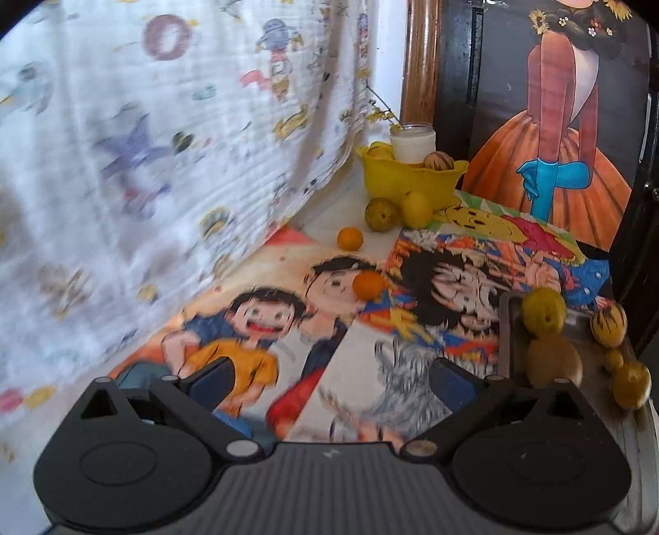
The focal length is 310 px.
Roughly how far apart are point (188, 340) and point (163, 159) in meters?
0.157

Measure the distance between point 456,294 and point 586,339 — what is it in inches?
7.21

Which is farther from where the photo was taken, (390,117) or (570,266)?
(390,117)

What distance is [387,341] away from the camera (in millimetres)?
262

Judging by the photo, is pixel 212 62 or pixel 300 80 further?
pixel 300 80

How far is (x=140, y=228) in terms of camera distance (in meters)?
0.162

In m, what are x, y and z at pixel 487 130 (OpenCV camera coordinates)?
(0.440, -0.439, 0.701)

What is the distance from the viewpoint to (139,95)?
0.409ft

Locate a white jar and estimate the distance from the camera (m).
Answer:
[414,144], 0.455 m

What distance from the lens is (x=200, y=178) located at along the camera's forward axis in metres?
0.196

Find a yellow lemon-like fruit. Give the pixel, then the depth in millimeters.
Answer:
(417, 209), 445 millimeters

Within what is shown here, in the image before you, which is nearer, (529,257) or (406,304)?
(406,304)

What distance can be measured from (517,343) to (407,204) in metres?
0.267

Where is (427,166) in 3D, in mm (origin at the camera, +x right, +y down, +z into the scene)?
(154, -191, 450)

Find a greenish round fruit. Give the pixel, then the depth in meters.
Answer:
(381, 215), 0.430 meters

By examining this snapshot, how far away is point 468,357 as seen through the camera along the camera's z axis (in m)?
0.254

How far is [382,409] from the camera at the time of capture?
207 mm

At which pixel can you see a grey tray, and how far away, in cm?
(508, 329), 26.8 cm

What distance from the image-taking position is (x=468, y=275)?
0.370 metres

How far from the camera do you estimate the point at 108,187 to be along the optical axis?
13.2 cm

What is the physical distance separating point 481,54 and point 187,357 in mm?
940
